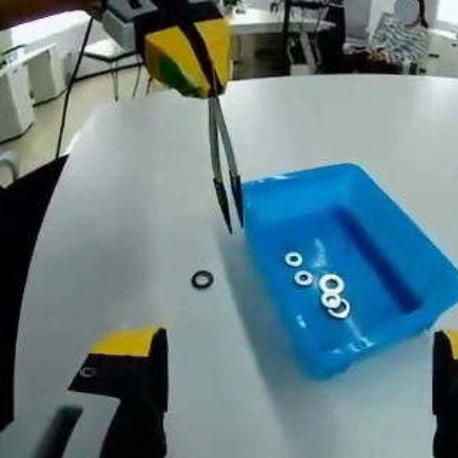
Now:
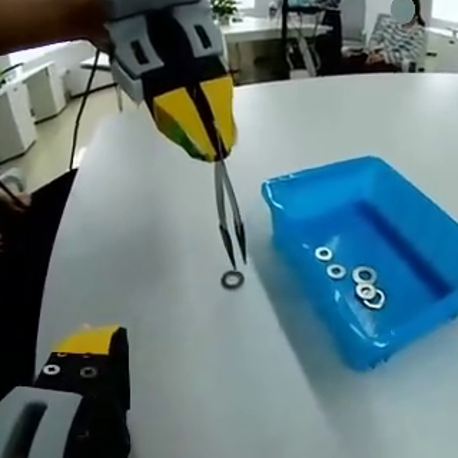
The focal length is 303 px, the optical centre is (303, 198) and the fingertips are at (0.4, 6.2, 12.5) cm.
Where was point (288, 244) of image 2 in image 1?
[258, 248]
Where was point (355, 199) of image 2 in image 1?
[332, 205]
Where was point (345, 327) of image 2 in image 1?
[305, 336]
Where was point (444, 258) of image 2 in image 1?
[414, 272]
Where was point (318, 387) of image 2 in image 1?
[276, 395]
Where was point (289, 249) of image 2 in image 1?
[259, 254]
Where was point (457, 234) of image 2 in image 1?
[427, 248]
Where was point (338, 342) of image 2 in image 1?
[298, 351]
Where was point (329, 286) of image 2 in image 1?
[295, 293]
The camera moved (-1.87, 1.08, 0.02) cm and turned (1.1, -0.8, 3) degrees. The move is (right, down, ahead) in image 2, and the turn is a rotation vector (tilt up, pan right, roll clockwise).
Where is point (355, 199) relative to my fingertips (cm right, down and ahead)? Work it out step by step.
Same point in image 1: (332, 205)
Lens distortion: small
Without the rotation = (332, 205) rotated by (-1.1, 0.8, -3) degrees = (337, 209)
Parallax in x = 337 - 355 = -18 px
Pixels from centre = 337 - 303 = 34 px
Depth = (focal length * move right - pixels from centre * move ahead) / parallax = (303 * (-1.87) - 34 * 0.02) / (-18) = (-566.61 - 0.68) / (-18) = -567.29 / (-18) = 31.5 cm
Right of the camera = (x - centre x) * depth / focal length = (355 - 303) * 31.5 / 303 = 5.4 cm
Down from the camera = (y - centre y) * depth / focal length = (199 - 198) * 31.5 / 303 = 0.1 cm
Offset = (right, down, depth) - fingertips = (5.4, 0.1, 31.5) - (0.4, 6.2, 12.5) = (5.0, -6.1, 19.0) cm
Would the fingertips close on that exact spot? no
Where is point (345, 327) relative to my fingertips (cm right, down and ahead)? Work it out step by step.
Same point in image 1: (305, 336)
Lens distortion: too large to triangulate
Estimated depth ≈ 15.9 cm
Right of the camera ≈ 2.4 cm
Down from the camera ≈ 7.3 cm
Offset = (right, down, depth) - fingertips = (2.4, 7.3, 15.9) - (0.4, 6.2, 12.5) = (2.0, 1.1, 3.4) cm
Would the fingertips close on that exact spot? no
